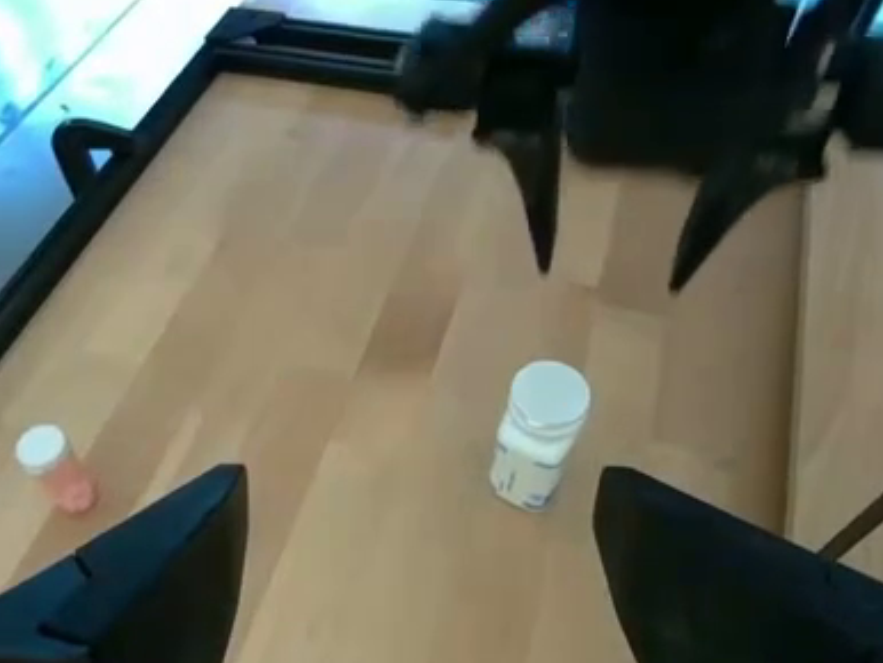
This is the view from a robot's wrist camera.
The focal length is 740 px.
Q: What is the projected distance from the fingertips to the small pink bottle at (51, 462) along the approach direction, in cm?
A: 25 cm
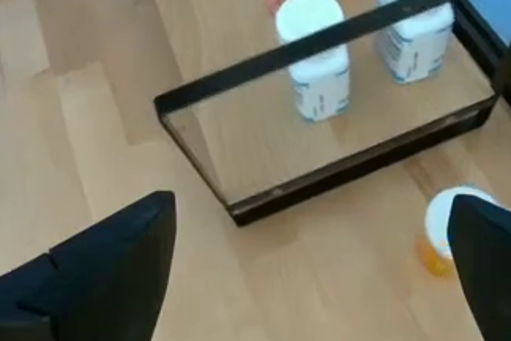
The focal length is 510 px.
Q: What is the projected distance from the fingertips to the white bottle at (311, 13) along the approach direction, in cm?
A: 21 cm
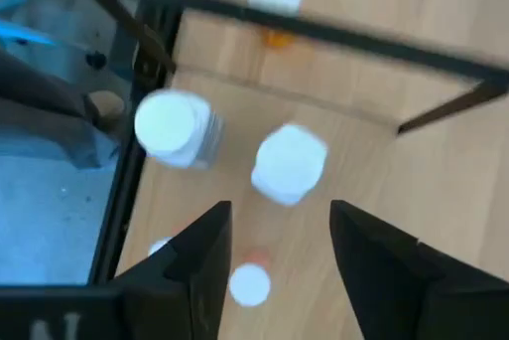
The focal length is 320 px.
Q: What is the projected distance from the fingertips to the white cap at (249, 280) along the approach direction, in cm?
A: 7 cm
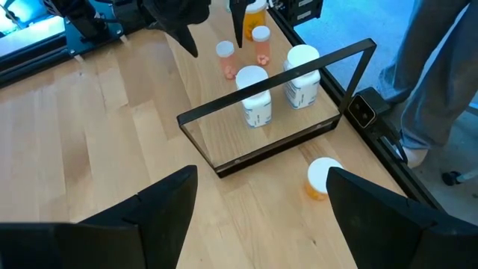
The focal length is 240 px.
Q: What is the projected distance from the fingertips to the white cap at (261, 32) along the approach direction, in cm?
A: 29 cm
